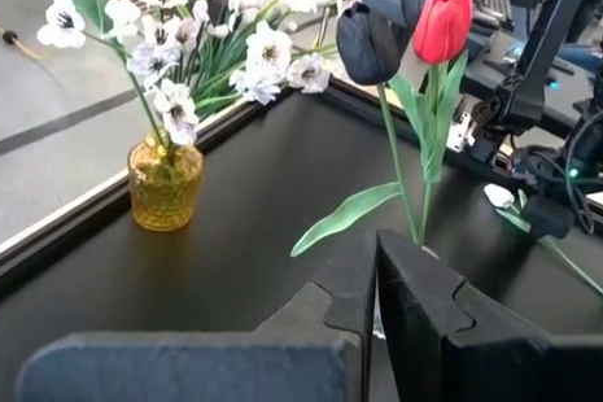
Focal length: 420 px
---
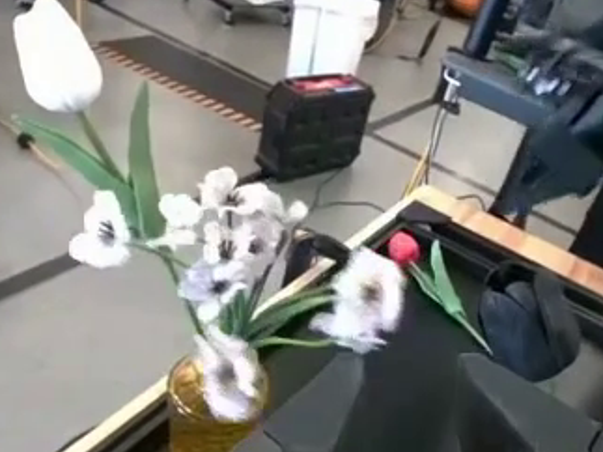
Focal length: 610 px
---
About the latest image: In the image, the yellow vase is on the left.
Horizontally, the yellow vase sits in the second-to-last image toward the left.
